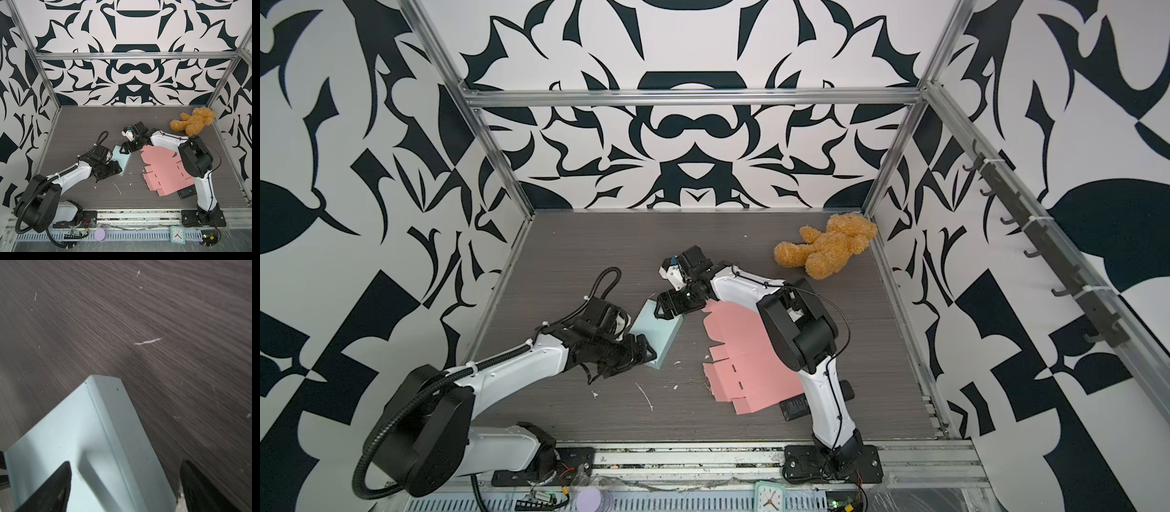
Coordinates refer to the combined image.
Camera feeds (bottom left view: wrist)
<question>How far away from the fingertips is the box at (65,445)?
[A] 10.3 cm [B] 4.7 cm [C] 2.2 cm</question>
<answer>B</answer>
